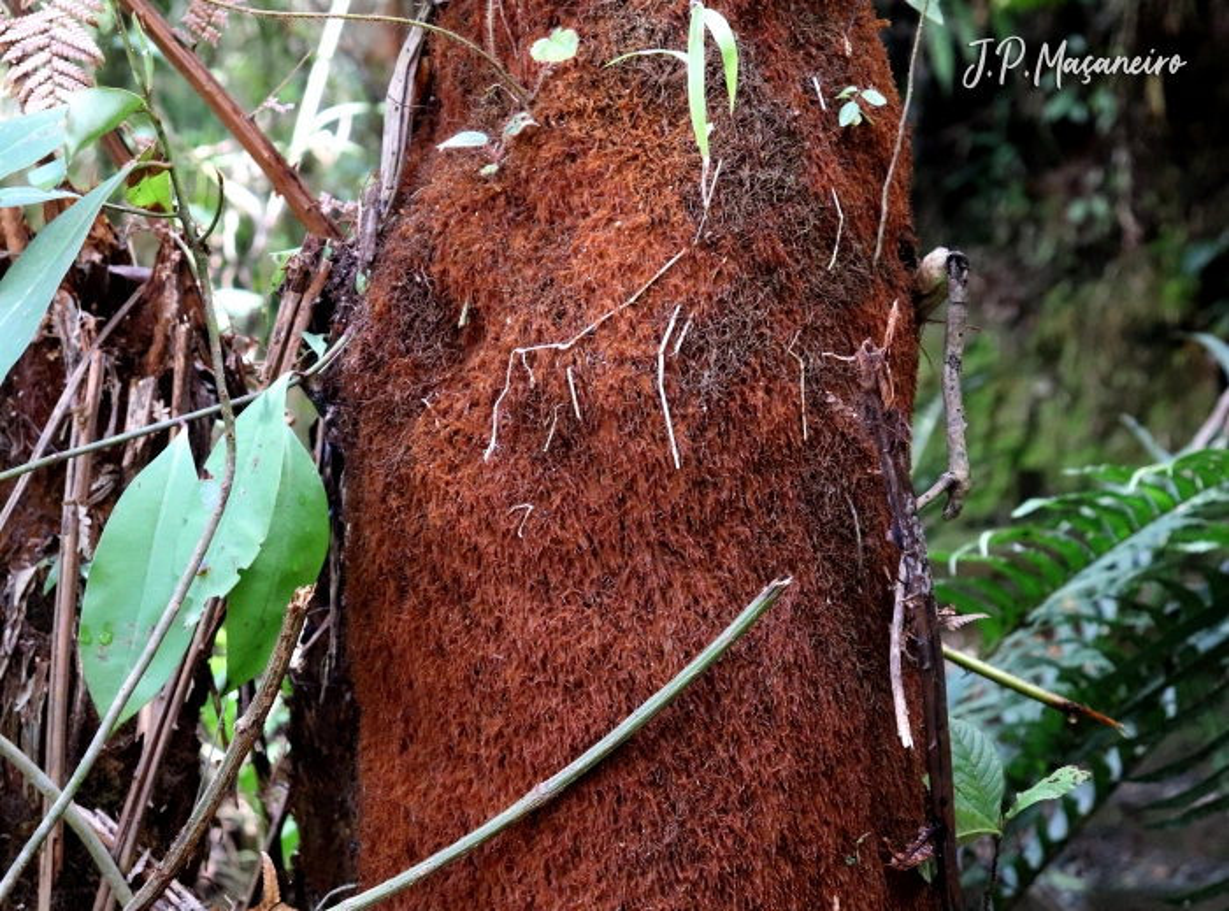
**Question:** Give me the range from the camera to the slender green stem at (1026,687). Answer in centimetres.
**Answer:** The depth is 74.4 cm.

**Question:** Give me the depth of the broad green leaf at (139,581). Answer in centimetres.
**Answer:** The camera is 66.1 cm from the broad green leaf at (139,581).

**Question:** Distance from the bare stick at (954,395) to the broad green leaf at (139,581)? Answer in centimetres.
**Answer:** It comes to 36.7 cm.

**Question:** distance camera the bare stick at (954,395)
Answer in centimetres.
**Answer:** The depth is 69.4 cm.

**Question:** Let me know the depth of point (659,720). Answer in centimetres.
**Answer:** It's about 64.0 cm away.

